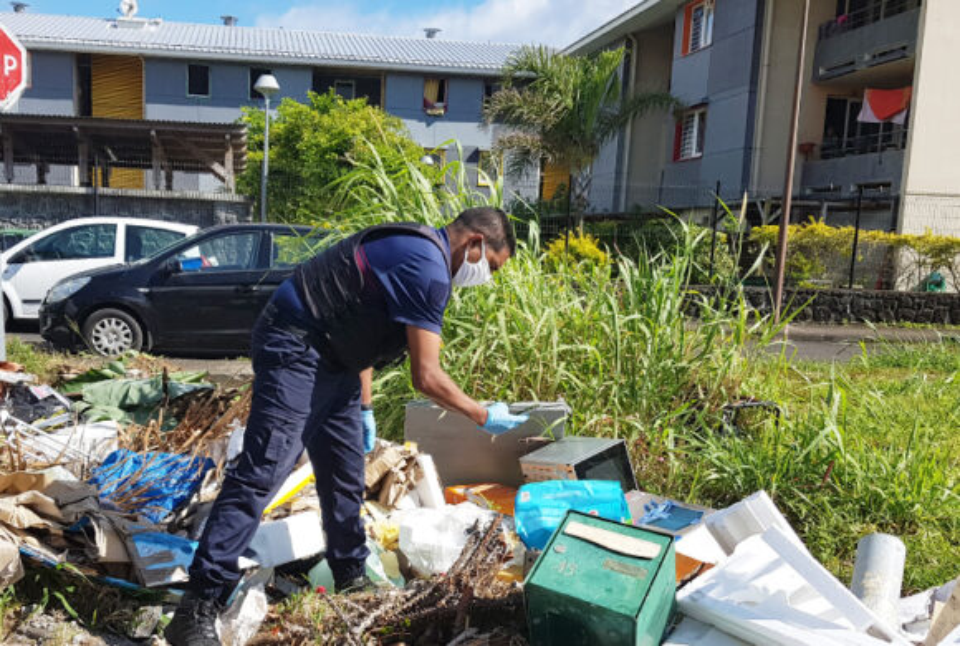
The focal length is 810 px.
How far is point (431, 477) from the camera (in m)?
4.062
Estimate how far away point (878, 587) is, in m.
3.018
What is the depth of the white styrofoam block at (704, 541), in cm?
334.4
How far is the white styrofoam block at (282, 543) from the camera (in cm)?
336.3
